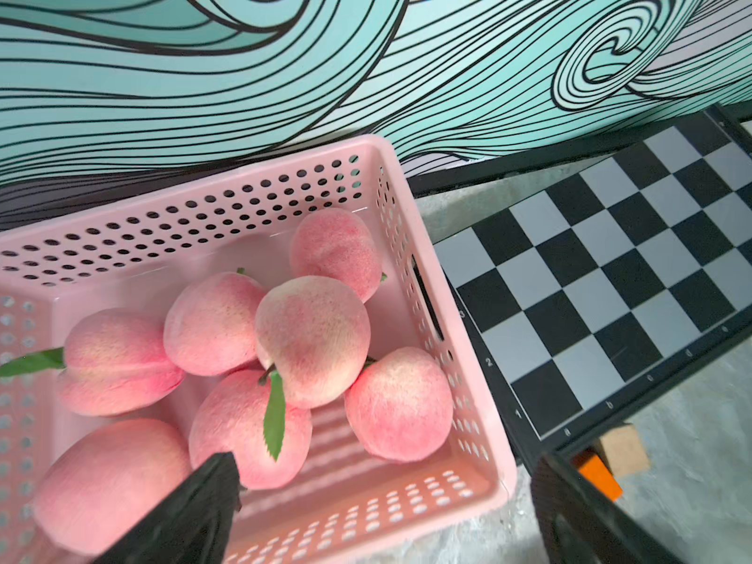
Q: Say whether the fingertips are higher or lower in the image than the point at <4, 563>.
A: Higher
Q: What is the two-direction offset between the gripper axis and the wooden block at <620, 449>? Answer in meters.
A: Right by 0.18m, then down by 0.12m
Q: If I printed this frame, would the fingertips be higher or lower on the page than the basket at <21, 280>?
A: Lower
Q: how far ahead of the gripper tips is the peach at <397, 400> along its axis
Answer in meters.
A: 0.08m
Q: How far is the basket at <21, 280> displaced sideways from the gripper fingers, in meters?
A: Left by 0.30m
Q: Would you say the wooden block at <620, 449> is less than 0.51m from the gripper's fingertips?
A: Yes
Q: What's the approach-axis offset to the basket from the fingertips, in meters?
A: 0.17m
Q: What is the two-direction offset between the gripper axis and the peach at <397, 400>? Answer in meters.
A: Right by 0.01m, then down by 0.06m
